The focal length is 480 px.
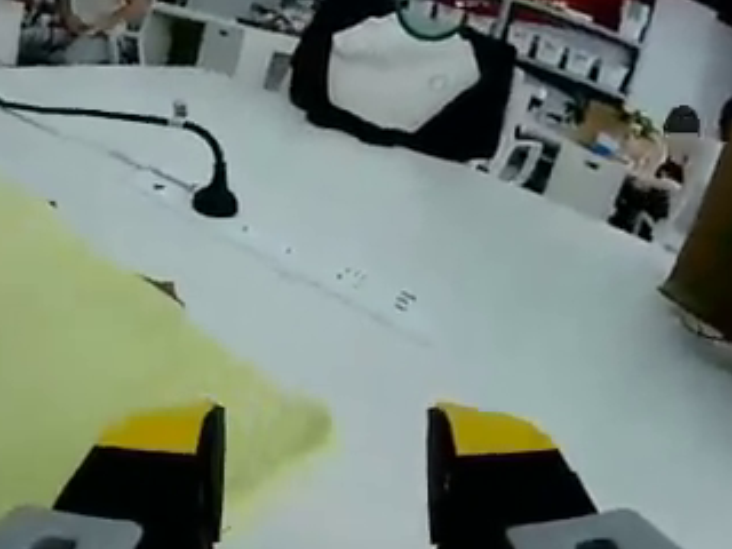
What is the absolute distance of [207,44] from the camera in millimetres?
3093

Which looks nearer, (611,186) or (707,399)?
(707,399)

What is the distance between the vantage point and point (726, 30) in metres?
3.39

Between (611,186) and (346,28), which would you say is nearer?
(346,28)

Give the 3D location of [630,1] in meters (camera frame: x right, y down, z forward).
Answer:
(2.693, -2.524, 3.671)

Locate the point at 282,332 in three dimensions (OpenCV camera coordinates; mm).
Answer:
(-47, 34, 270)

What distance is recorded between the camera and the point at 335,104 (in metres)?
0.93

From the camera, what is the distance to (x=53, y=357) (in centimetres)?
17.8

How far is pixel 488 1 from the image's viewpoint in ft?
14.16

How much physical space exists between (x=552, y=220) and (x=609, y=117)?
226.6cm

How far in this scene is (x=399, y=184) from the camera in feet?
2.02

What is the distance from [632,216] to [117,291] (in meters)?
2.74

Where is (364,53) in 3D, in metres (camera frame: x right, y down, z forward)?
(0.002, -0.460, 0.937)

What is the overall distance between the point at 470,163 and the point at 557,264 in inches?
16.20

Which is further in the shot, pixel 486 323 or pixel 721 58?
pixel 721 58

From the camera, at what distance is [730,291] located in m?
0.48

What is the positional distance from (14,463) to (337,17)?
103.7cm

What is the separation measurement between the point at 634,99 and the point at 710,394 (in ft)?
15.16

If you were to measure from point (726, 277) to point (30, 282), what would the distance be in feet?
2.25

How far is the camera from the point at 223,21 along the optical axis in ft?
10.31

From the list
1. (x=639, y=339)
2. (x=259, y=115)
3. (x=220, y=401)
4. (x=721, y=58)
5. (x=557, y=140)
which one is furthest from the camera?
(x=721, y=58)

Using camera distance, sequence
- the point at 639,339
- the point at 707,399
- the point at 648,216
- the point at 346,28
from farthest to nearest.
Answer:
the point at 648,216
the point at 346,28
the point at 639,339
the point at 707,399

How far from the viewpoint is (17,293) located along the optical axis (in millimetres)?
199
